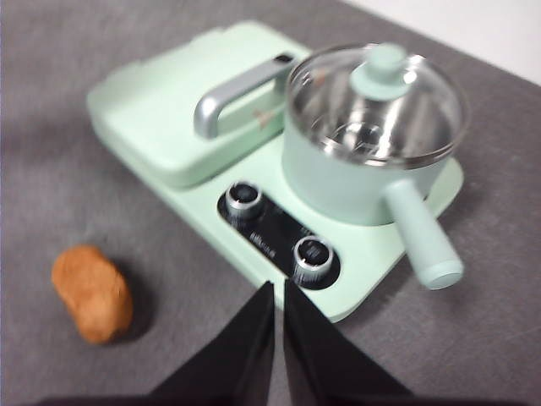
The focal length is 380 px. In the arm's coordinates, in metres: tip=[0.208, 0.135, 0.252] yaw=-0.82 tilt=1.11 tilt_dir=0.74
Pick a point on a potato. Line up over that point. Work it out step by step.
Potato: at (91, 293)
Spot straight below the gripper: below the picture
Gap right in the picture ≈ -0.148 m
Gap up in the picture ≈ 0.095 m
Picture right, in the arm's axes = (cos(yaw), sin(yaw)) = (cos(-0.82), sin(-0.82)) = (0.682, -0.731)
Picture up, in the arm's axes = (-sin(yaw), cos(yaw)) = (0.731, 0.682)
Move = gap right × picture right + gap up × picture up = -0.148 × (0.682, -0.731) + 0.095 × (0.731, 0.682) = (-0.031, 0.173) m
New position = tip + move = (0.208, 0.135) + (-0.031, 0.173) = (0.177, 0.308) m
Distance to move = √((-0.031)² + 0.173²) = 0.176 m
Already lined up (within 0.02 m)? 0.176 ≥ 0.02, so no
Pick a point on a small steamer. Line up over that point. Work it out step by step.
Small steamer: at (363, 161)
Spot straight below the gripper: below the picture
Gap right in the picture ≈ 0.068 m
Gap up in the picture ≈ 0.161 m
Picture right, in the arm's axes = (cos(yaw), sin(yaw)) = (cos(-0.82), sin(-0.82)) = (0.682, -0.731)
Picture up, in the arm's axes = (-sin(yaw), cos(yaw)) = (0.731, 0.682)
Move = gap right × picture right + gap up × picture up = 0.068 × (0.682, -0.731) + 0.161 × (0.731, 0.682) = (0.164, 0.060) m
New position = tip + move = (0.208, 0.135) + (0.164, 0.060) = (0.372, 0.195) m
Distance to move = √(0.164² + 0.060²) = 0.175 m
Already lined up (within 0.02 m)? 0.175 ≥ 0.02, so no
